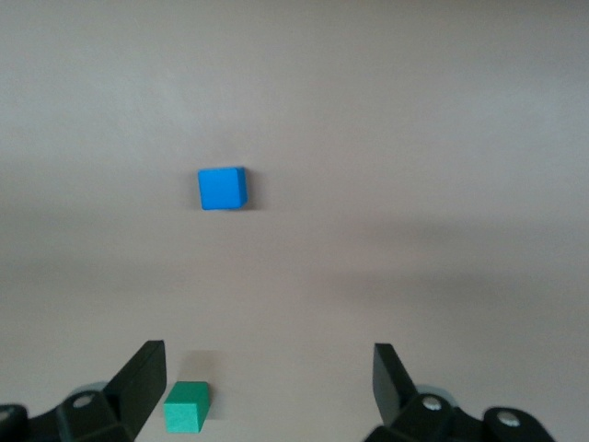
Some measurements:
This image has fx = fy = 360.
Question: side-to-side offset of the green cube from fingertips
Measure in millimeters.
Answer: 143 mm left, more or less.

Question: Given the gripper's current pointing direction, how far ahead of the fingertips is the green cube, in millimeters?
Answer: Something like 319 mm.

Question: How far in the gripper's pointing direction does the blue block near (224, 188) lie beyond the fingertips, in millimeters?
Answer: Roughly 294 mm ahead of the tips.

Question: Alignment to the blue block near (224, 188), two components please: lateral and vertical. Measure in millimeters.
Answer: Shift it 78 mm left and 69 mm up.

Question: Based on the hand-eye camera, up or down to aim at the green cube?
Answer: The answer is down.

